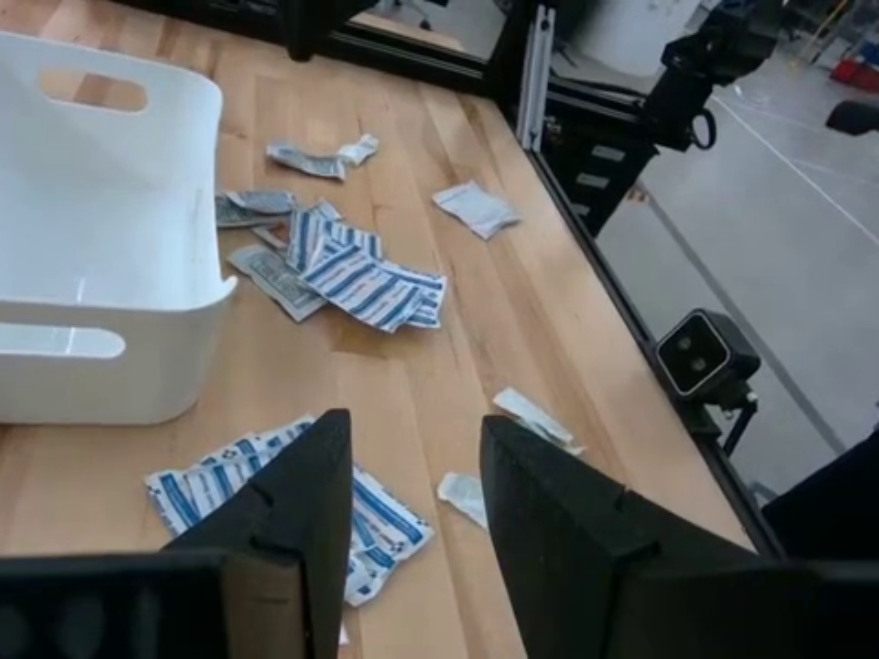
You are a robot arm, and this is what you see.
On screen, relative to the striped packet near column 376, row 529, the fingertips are higher.
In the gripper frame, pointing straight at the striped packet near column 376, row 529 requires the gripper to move down.
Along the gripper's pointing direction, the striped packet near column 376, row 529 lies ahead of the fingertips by 11.7 centimeters.
